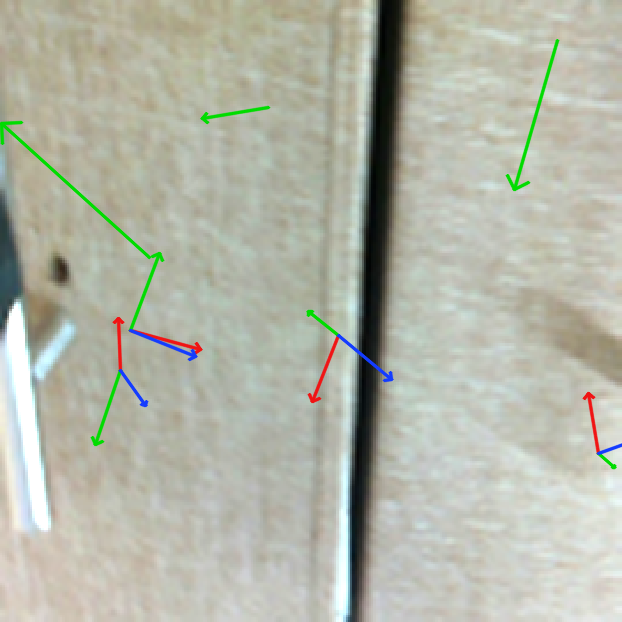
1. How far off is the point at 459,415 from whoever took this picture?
7.7 inches
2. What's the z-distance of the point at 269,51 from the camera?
6.7 inches
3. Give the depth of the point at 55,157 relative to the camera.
7.4 inches
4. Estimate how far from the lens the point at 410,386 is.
7.7 inches
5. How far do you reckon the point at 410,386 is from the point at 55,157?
4.9 inches
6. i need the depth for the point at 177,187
7.3 inches
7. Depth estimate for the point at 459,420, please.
7.7 inches
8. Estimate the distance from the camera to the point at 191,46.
6.8 inches
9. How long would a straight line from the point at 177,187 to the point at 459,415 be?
4.1 inches
